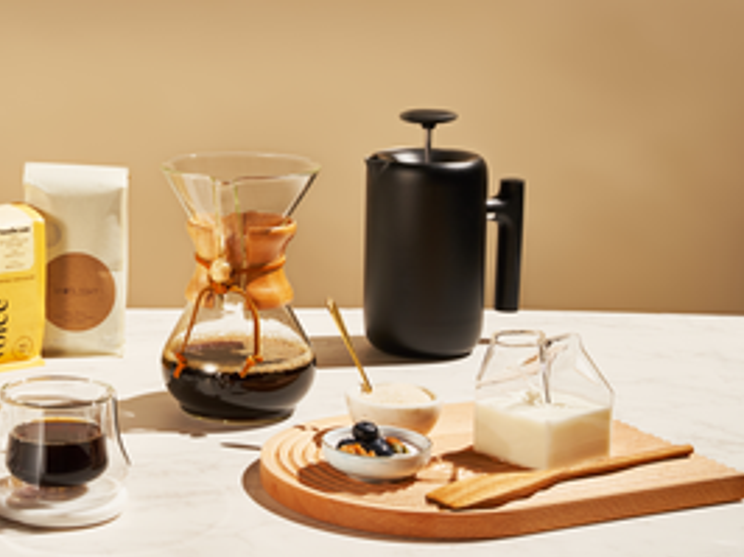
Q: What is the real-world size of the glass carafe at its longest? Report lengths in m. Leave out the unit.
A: 0.21
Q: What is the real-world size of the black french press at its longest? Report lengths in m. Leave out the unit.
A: 0.23
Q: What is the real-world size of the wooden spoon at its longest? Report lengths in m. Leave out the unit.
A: 0.19
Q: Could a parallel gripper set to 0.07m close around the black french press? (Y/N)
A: N.
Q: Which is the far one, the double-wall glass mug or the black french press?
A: black french press
